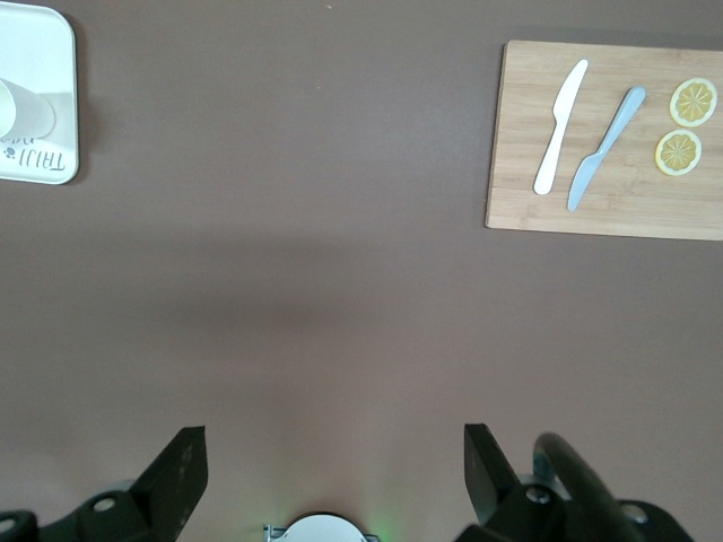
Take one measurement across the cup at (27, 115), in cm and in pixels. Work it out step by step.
Physical size ≈ 5.7 cm
Opposite edges: (27, 89), (27, 137)
Apparent size = 137 - 89 = 48 px
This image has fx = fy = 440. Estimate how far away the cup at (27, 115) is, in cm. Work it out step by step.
Distance from the camera = focal length × physical size / apparent size = 440 × 5.7 / 48 = 52.2 cm
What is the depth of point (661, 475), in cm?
68.9
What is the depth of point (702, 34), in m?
0.559
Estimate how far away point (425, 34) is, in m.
0.563
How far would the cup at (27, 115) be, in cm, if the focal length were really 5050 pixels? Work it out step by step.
Distance from the camera = focal length × physical size / apparent size = 5050 × 5.7 / 48 = 599.7 cm
